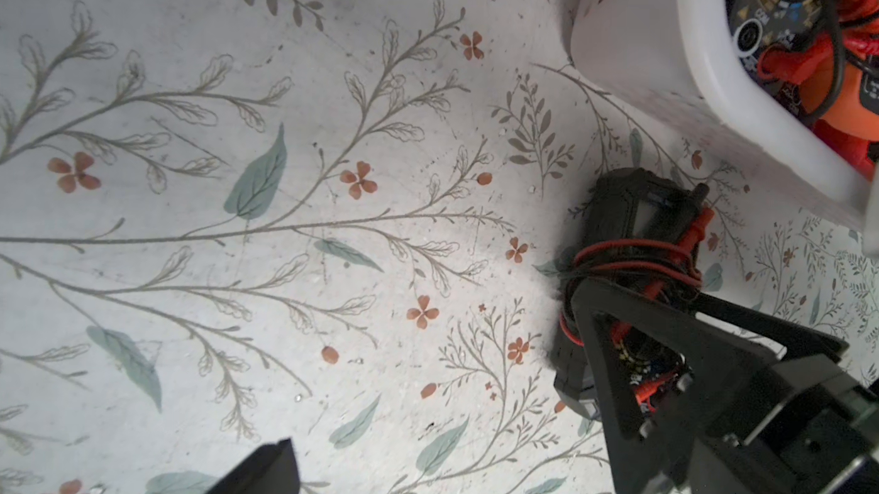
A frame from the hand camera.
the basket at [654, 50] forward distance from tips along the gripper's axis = 9 cm.
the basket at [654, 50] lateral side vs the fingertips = Right.
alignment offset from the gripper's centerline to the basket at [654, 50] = Right 6 cm and up 7 cm.
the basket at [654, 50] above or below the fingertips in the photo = Above.
